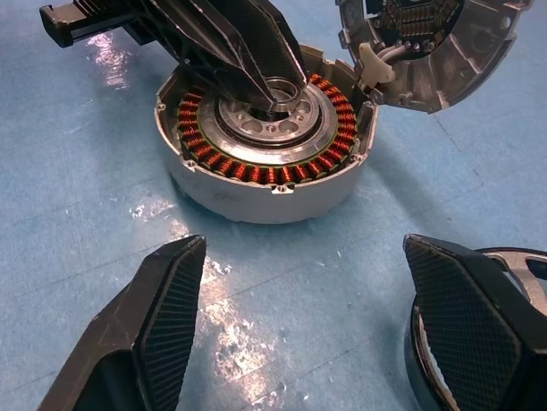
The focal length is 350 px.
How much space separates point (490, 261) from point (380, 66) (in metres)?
0.095

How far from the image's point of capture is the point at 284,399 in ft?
0.391

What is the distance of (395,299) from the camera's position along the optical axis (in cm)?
13.8

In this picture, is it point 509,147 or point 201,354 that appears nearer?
point 201,354

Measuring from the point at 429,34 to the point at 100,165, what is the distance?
0.500 ft

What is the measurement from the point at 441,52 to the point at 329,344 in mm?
109

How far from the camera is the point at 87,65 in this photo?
0.695ft

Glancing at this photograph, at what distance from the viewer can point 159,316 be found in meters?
0.067

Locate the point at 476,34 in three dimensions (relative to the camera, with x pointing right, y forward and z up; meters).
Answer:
(0.060, 0.104, 0.051)

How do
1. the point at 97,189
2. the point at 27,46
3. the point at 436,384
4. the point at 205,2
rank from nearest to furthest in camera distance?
1. the point at 436,384
2. the point at 205,2
3. the point at 97,189
4. the point at 27,46

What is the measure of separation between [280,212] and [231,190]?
0.068 ft

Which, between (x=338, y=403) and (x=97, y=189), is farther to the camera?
(x=97, y=189)

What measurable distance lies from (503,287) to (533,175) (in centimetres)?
14.1

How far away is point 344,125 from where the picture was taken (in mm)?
152

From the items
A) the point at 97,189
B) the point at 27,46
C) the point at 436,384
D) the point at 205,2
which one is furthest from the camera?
the point at 27,46

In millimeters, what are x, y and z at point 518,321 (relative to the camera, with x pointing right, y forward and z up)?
(44, 63, -20)

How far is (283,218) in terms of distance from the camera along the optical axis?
13.8 cm

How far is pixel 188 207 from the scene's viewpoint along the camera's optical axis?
0.525 feet

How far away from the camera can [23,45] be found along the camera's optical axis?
220mm

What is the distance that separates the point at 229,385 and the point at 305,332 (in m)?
0.032

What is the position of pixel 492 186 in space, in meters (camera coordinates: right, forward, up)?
(0.106, 0.172, 0.009)

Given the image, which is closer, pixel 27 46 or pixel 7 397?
pixel 7 397

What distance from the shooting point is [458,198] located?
0.166m
